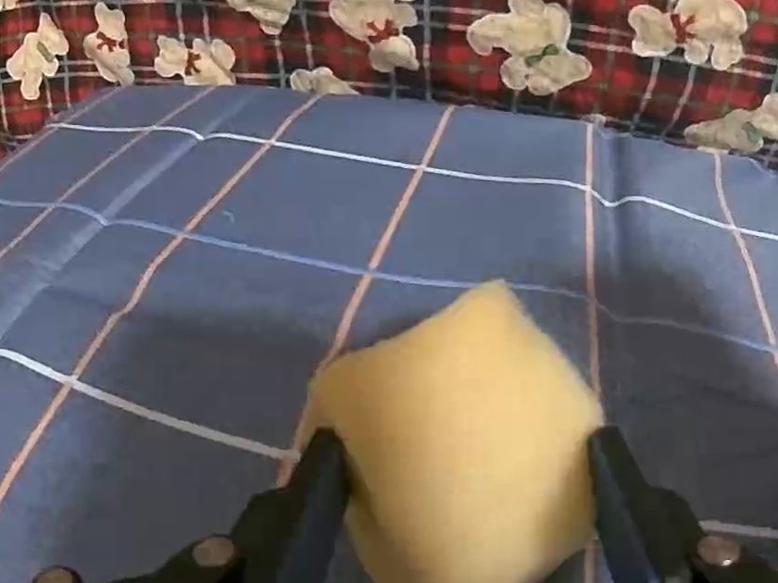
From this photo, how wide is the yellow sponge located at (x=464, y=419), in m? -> 0.060 m
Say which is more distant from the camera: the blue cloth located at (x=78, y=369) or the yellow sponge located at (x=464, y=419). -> the blue cloth
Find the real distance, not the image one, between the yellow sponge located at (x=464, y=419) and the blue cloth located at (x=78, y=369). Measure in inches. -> 5.9 in
